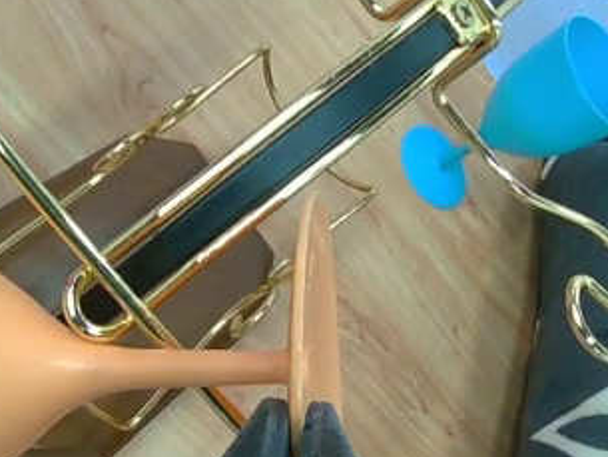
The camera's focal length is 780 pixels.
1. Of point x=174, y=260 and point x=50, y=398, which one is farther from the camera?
point x=174, y=260
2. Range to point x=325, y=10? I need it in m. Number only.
0.650
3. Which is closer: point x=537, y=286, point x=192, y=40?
point x=192, y=40
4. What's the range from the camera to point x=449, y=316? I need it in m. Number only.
0.613
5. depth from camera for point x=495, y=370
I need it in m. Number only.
0.624
